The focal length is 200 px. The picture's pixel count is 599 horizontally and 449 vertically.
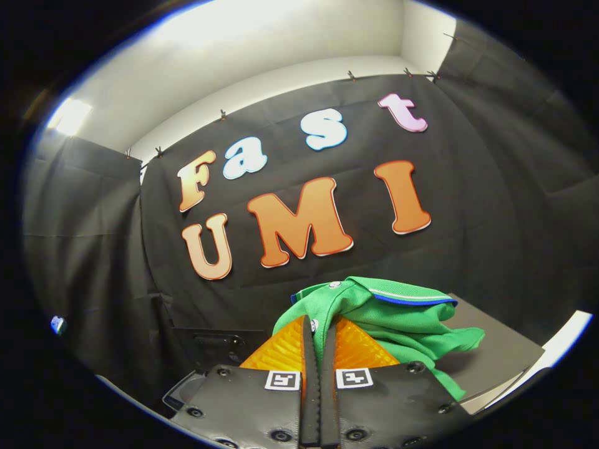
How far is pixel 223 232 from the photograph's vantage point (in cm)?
86.9

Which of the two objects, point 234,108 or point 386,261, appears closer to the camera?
point 386,261

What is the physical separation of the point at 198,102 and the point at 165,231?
61.61 inches

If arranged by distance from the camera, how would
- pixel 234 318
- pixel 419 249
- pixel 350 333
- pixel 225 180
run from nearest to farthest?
1. pixel 350 333
2. pixel 419 249
3. pixel 234 318
4. pixel 225 180

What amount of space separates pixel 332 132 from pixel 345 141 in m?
0.092

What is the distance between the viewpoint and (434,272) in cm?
62.1

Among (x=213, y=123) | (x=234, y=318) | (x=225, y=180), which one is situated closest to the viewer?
(x=234, y=318)

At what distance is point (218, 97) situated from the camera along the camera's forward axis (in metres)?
1.377

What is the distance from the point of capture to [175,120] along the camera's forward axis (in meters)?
1.506

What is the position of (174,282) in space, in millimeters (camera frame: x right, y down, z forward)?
(-707, 362, 912)

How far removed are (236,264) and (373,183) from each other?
0.684 metres

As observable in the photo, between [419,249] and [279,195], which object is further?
[279,195]

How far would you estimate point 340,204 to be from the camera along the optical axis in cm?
75.7

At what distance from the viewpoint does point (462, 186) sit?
2.055 ft

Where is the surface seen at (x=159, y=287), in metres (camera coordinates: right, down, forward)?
(-0.802, 0.397, 0.866)

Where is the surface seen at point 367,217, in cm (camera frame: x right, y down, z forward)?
(25.5, -3.2, 72.3)

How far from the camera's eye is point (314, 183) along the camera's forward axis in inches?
31.51

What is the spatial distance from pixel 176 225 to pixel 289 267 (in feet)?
2.323

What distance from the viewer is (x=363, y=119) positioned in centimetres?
79.4

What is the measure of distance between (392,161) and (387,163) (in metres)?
0.026

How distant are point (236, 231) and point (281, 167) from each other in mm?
377

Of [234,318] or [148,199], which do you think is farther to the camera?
[148,199]

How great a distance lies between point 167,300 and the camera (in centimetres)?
85.4
